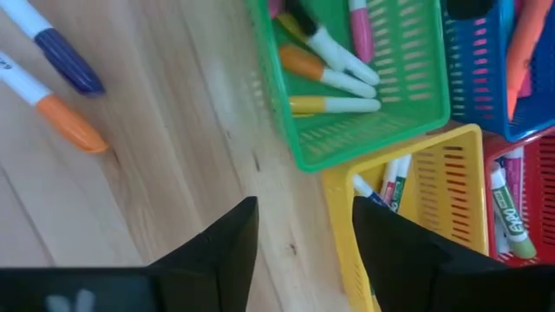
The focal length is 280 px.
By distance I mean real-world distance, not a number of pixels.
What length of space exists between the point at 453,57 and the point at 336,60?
112 mm

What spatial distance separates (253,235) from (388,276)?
0.140 feet

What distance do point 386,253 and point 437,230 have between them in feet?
0.673

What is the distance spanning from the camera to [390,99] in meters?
0.215

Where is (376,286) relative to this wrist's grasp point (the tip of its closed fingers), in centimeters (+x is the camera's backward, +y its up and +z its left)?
(2.3, -2.1, -2.0)

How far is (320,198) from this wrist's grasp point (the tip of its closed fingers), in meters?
0.121

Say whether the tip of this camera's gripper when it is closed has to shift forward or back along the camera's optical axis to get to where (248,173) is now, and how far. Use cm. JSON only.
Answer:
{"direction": "forward", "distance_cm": 9.4}

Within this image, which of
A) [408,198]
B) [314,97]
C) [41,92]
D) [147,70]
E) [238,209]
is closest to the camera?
[238,209]

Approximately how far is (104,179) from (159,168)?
33mm

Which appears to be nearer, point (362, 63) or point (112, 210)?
point (112, 210)

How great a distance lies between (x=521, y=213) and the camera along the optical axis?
28.7 centimetres

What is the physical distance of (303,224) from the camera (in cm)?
22.5

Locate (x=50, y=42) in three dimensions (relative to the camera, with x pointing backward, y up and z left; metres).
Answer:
(-0.145, 0.060, 0.118)

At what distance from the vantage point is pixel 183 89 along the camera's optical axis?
0.181 meters

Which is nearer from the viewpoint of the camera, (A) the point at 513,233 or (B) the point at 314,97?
(B) the point at 314,97

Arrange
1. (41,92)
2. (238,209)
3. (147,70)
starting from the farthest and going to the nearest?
1. (147,70)
2. (41,92)
3. (238,209)

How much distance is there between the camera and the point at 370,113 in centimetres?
22.0

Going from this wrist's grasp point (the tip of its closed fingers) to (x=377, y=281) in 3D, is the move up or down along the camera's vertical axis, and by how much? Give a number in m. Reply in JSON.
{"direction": "down", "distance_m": 0.019}

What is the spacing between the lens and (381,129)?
0.185m

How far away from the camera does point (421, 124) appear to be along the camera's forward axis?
0.180 meters

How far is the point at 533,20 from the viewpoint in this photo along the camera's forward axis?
22.7 centimetres

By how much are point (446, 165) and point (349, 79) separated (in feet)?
0.342

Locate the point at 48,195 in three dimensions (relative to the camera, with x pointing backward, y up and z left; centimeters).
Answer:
(-16.4, -2.2, 13.5)

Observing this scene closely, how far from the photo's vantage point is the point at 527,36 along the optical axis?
22.7 cm

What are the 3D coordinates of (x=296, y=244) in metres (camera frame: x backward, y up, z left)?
(-0.225, -0.070, -0.014)

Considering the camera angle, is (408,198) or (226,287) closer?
(226,287)
